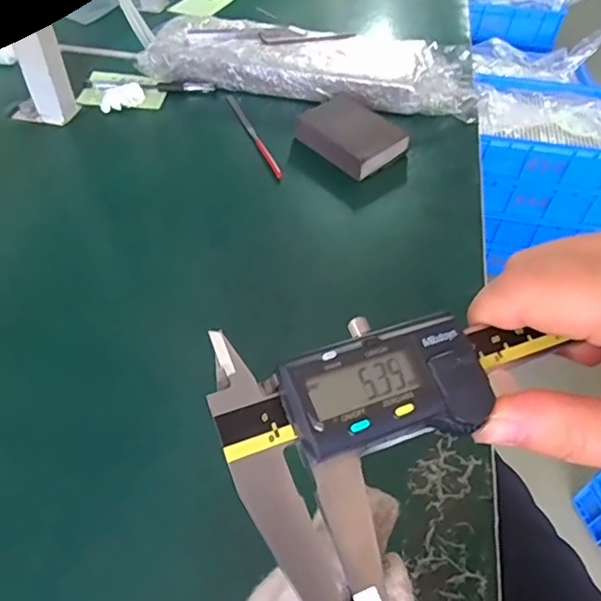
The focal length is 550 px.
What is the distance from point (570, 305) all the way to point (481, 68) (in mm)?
1517

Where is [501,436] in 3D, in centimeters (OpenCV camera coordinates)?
(5.8, 3.9, 15.9)

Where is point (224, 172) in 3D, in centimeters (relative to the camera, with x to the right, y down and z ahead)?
(-8.2, -13.9, 59.5)

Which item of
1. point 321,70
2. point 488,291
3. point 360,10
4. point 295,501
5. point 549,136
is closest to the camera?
point 295,501

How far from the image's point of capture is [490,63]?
4.782ft

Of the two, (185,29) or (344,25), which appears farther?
(344,25)

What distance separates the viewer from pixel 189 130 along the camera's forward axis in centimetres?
59.1

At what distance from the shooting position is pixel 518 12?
1493 millimetres

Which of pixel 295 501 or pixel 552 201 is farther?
pixel 552 201

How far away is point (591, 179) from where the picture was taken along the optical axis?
46.13 inches

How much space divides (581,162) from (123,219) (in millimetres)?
967

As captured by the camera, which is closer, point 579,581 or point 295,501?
point 295,501

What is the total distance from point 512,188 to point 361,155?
0.845 meters

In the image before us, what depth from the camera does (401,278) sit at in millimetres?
482

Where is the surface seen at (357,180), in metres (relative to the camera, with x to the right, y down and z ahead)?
(0.054, -0.114, 0.521)

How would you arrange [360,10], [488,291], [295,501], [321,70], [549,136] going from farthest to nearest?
1. [360,10]
2. [549,136]
3. [321,70]
4. [488,291]
5. [295,501]

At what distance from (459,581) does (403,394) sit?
20.4cm

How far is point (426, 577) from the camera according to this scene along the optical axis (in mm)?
303

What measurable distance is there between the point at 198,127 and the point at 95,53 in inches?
6.79

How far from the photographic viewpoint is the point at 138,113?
0.583m

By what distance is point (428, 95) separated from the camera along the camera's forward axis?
1.876ft

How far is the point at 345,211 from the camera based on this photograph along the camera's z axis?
1.696 feet

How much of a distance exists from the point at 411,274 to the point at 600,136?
0.960m
